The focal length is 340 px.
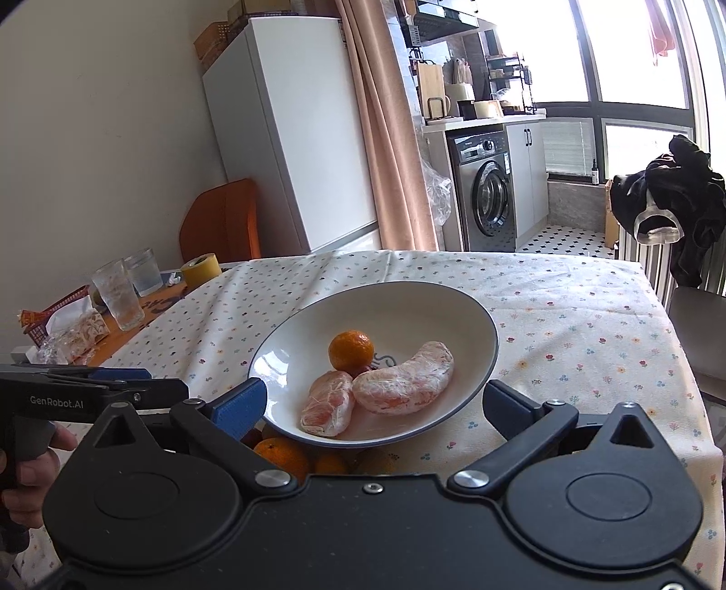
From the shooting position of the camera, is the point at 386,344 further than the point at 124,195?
No

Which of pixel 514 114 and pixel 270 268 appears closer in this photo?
pixel 270 268

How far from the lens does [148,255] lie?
66.6 cm

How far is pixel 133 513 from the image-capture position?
0.04 metres

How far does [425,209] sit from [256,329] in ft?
3.56

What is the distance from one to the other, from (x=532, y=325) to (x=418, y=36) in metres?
1.67

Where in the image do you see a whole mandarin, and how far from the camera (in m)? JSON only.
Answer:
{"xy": [351, 353], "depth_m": 0.270}

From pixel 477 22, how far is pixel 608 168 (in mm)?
1427

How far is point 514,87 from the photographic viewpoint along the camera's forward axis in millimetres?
2101

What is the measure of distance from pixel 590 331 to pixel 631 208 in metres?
0.86

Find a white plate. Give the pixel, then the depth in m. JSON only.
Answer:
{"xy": [458, 312], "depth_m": 0.295}

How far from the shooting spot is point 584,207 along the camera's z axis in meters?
2.17

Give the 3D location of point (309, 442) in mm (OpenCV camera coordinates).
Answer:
(-38, 86, 190)

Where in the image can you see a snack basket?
(49, 327)

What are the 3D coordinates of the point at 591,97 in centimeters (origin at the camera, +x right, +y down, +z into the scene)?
(160.8, -148.5, 176.4)

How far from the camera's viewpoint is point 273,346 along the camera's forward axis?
304mm

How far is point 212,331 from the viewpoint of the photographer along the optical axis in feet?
1.33

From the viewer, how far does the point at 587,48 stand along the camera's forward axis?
1.54 meters

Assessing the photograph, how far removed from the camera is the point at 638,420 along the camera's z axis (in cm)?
6.5

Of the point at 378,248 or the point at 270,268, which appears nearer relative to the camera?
the point at 270,268
